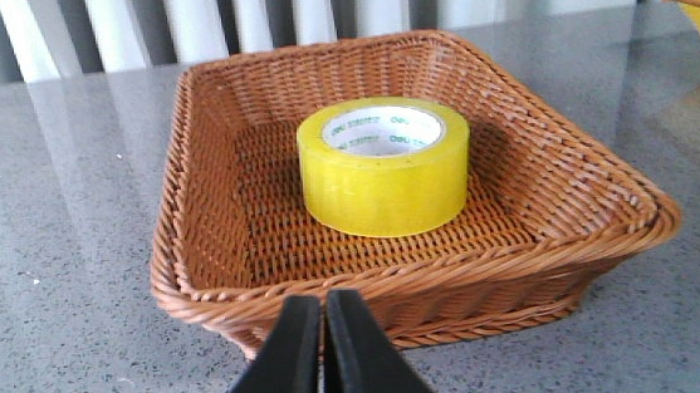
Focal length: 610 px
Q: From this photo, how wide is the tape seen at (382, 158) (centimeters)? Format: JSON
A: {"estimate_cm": 10.3}
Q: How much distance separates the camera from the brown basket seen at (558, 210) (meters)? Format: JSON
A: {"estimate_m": 0.354}
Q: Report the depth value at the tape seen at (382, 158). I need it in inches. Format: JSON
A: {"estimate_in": 14.3}
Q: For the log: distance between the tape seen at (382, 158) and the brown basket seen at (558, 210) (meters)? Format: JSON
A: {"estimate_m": 0.104}
